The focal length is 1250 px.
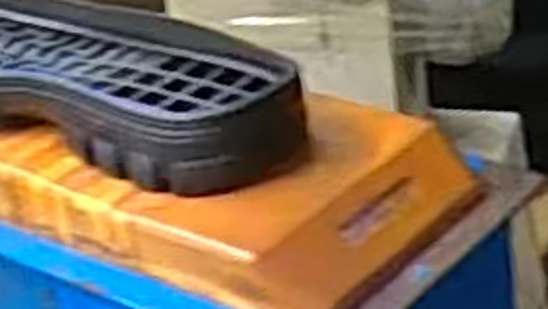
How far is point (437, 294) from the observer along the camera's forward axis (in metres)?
0.52

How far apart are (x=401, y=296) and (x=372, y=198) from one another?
0.05m

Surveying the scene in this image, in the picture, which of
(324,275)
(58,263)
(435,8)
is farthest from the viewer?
(435,8)

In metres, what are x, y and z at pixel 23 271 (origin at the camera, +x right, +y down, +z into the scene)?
(-0.113, 0.053, 0.579)

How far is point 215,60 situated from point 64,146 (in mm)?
82

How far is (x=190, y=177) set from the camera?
542 mm

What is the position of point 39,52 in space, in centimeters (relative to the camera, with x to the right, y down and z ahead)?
(-12.5, -5.5, 67.5)

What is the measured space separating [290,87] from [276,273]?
10.1 centimetres

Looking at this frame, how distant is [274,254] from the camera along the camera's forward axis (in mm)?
496

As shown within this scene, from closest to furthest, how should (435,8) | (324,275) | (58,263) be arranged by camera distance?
(324,275) → (58,263) → (435,8)

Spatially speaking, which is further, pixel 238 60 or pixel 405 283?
pixel 238 60

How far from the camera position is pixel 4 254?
1.904ft

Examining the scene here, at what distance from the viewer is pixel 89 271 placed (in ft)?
1.84

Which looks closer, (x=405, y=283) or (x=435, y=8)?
(x=405, y=283)

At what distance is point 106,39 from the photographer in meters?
0.66

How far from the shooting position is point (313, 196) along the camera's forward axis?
0.53 metres

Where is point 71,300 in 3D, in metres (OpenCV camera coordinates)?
(-0.090, 0.065, 0.569)

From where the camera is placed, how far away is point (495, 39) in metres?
0.84

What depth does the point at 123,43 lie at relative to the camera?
646 millimetres

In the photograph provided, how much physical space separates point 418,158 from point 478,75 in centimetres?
58.3

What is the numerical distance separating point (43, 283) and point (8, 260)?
0.073 ft

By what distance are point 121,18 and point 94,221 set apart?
5.85 inches
